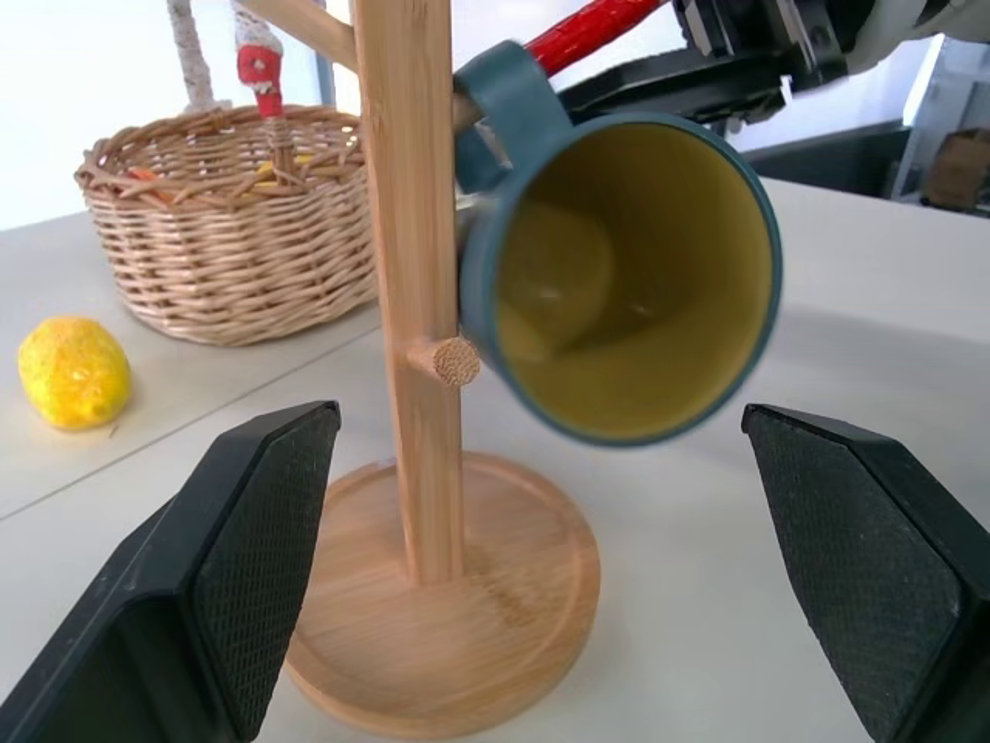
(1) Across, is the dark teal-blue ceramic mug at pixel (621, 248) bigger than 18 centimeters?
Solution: No.
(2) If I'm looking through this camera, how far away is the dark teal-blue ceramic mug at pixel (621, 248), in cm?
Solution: 18.7 centimeters.
